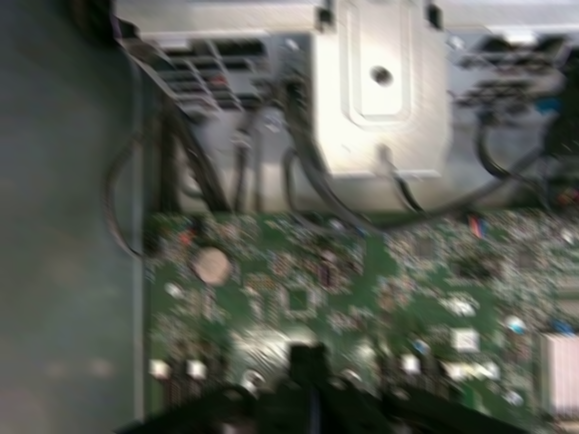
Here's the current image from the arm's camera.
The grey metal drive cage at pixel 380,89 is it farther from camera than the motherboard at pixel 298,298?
No
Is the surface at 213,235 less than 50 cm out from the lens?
Yes
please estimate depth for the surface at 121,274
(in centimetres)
The depth is 18.5 cm.
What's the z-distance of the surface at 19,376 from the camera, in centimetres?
11.5 cm, roughly.
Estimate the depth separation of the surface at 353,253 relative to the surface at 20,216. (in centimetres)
Looks like 9.2 cm.
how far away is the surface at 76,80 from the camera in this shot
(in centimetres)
Roughly 14.8 cm from the viewpoint.
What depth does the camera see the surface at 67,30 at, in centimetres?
14.2 cm from the camera.
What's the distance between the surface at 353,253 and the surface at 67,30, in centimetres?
Around 17.1 cm.
